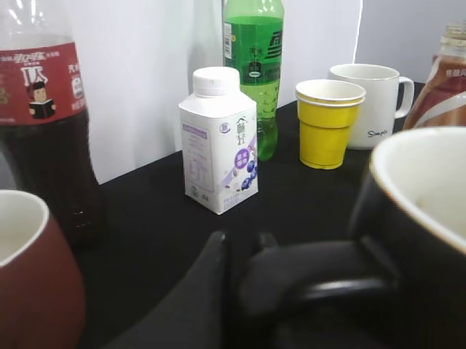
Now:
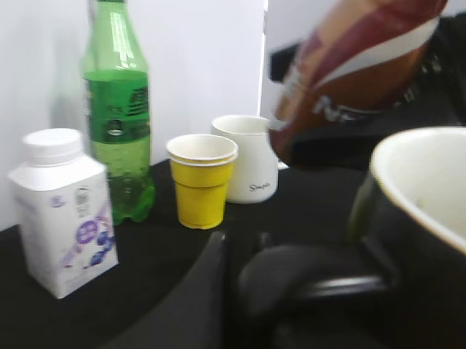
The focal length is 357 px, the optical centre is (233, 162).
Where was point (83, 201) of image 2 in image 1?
[241, 130]
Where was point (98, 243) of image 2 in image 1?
[248, 170]
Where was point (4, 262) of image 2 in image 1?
[163, 185]
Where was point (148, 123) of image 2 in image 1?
[280, 67]
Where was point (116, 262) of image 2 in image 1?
[257, 190]
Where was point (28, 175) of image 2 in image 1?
[199, 104]
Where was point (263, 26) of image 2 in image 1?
out of view
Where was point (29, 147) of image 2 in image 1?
[198, 80]
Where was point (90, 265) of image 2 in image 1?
[241, 188]
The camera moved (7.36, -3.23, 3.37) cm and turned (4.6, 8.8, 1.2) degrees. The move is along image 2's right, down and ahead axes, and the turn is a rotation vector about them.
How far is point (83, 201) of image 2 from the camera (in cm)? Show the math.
Same point in image 1: (241, 130)
Lens distortion: small
Without the rotation = (241, 130) rotated by (-4.6, -8.8, -1.2) degrees = (186, 159)
Parallax in x = 186 − 83 = 103 px
Pixels from centre = 186 − 233 = -47 px
Depth = (focal length × move right − pixels from centre × move ahead) ÷ parallax = (357 × 7.36 − (-47) × 3.37) ÷ 103 = (2627.52 − (-158.39)) ÷ 103 = 2785.91 ÷ 103 = 27.0 cm
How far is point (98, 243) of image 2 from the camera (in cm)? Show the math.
Same point in image 1: (248, 170)
Lens distortion: small
Without the rotation = (248, 170) rotated by (-4.6, -8.8, -1.2) degrees = (193, 199)
Parallax in x = 193 − 98 = 95 px
Pixels from centre = 193 − 233 = -40 px
Depth = (focal length × move right − pixels from centre × move ahead) ÷ parallax = (357 × 7.36 − (-40) × 3.37) ÷ 95 = (2627.52 − (-134.8)) ÷ 95 = 2762.32 ÷ 95 = 29.1 cm
